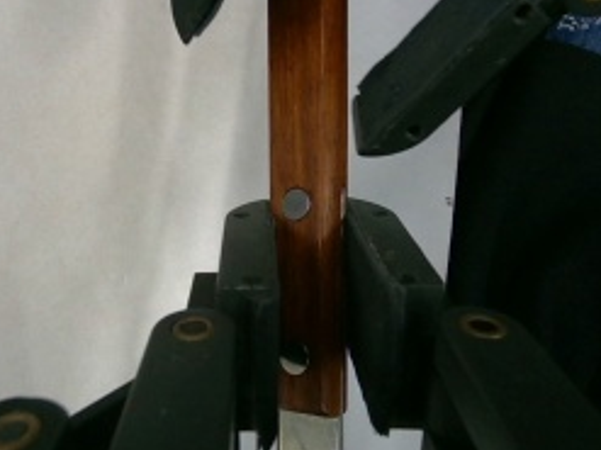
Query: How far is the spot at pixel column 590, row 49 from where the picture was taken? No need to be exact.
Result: About 10 inches
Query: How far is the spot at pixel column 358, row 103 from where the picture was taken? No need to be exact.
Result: About 5 inches
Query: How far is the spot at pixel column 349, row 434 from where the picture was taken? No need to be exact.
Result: About 6 inches
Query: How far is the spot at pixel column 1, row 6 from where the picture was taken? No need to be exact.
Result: About 6 inches
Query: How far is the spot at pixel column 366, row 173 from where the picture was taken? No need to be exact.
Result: About 7 inches
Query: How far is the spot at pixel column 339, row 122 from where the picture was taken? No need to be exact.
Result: About 3 inches
